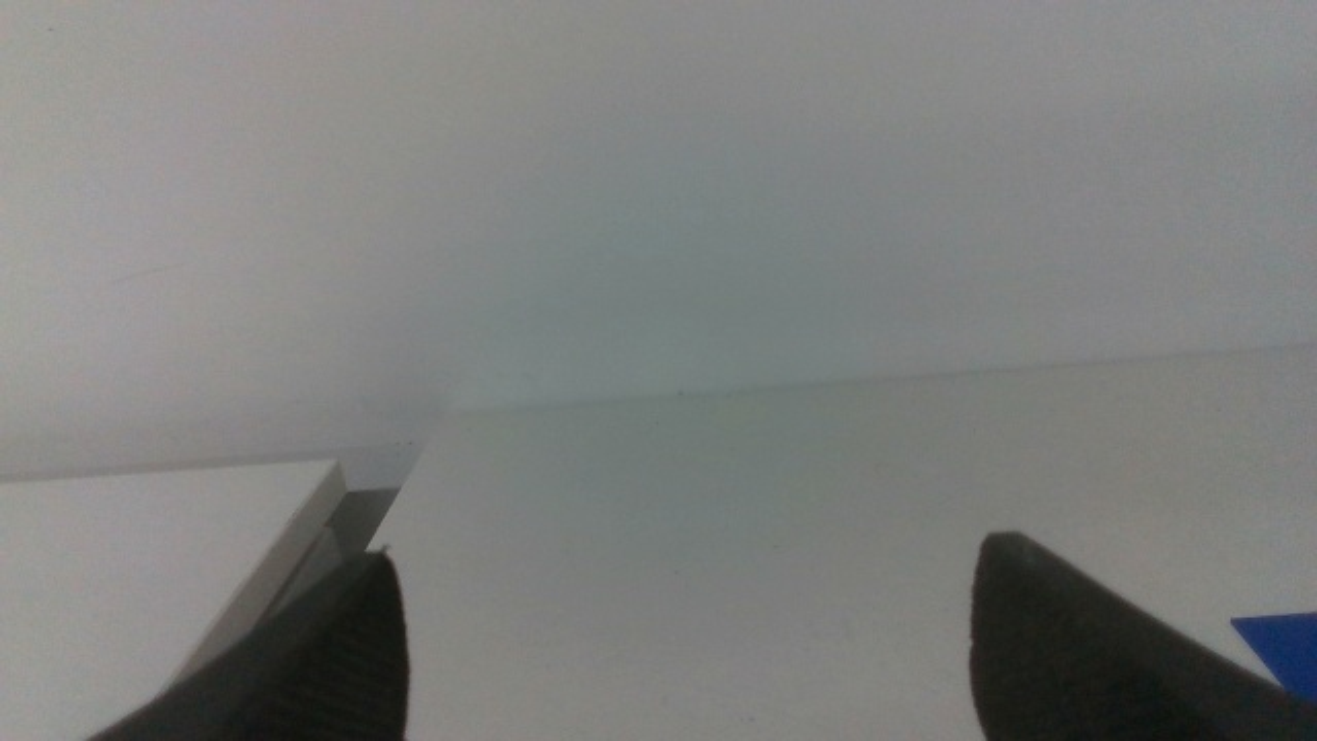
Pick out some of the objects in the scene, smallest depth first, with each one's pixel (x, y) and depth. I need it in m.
- white table: [776, 565]; 0.462 m
- white table: [116, 589]; 0.503 m

